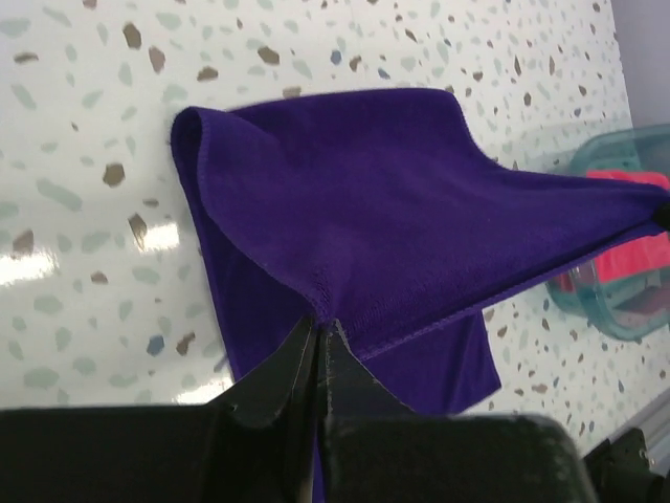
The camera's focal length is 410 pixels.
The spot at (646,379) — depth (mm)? 645 mm
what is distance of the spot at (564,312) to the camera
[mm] 556 mm
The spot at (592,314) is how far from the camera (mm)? 464 mm
